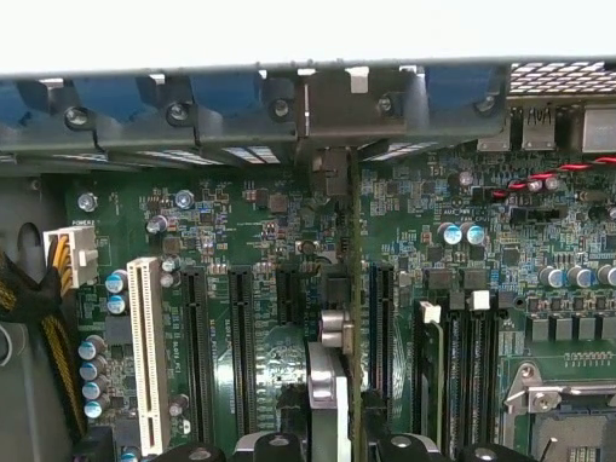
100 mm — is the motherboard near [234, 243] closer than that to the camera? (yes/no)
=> no
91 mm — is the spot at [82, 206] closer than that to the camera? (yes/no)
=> no
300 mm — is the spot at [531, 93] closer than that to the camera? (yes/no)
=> yes
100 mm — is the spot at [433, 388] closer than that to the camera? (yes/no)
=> no
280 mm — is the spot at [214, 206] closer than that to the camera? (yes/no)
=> yes
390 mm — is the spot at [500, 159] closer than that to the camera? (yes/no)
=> yes
